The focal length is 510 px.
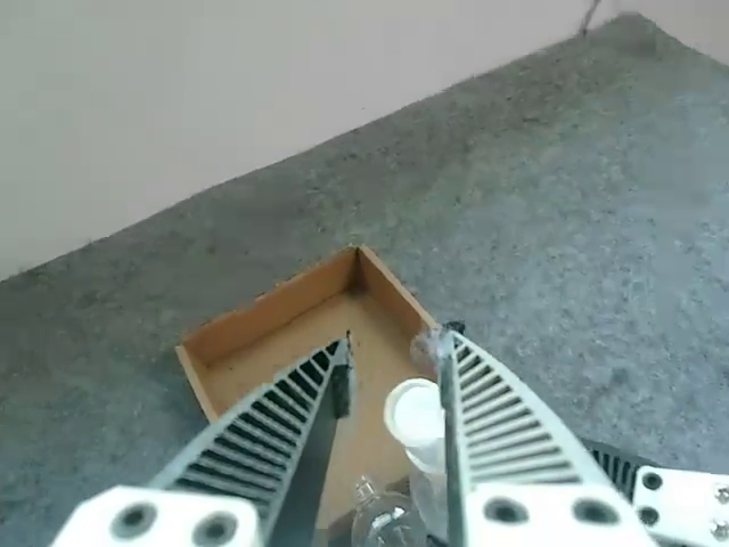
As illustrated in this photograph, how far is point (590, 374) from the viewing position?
1.174ft

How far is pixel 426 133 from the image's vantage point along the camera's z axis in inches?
20.99

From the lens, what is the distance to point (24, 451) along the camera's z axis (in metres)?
0.35

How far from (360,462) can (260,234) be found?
0.727 ft

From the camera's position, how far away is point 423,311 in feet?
1.14

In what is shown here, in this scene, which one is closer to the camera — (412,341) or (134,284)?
(412,341)

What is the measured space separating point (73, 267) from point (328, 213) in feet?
0.74

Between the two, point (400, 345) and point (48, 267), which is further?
point (48, 267)

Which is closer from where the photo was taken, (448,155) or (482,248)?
(482,248)

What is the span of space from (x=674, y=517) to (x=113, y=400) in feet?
1.14

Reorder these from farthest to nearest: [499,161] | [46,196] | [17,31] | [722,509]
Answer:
[499,161], [46,196], [17,31], [722,509]

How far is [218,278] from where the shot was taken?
431 mm

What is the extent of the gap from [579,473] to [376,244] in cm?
36.6

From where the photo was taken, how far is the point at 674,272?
40.7 cm

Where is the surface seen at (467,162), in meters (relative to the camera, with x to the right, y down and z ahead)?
(0.101, -0.107, 0.502)

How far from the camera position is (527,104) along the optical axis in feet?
1.82

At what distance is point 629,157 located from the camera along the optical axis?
49.4 centimetres

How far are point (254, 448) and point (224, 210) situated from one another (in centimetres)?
41.2

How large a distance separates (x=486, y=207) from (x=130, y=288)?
1.034ft

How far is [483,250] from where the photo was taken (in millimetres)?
432

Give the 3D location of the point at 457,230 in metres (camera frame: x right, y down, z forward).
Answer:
(0.081, -0.036, 0.447)

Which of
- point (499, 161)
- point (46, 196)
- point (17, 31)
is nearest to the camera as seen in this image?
point (17, 31)

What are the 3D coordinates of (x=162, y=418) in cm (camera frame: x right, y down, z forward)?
(-14.0, 10.1, 35.7)
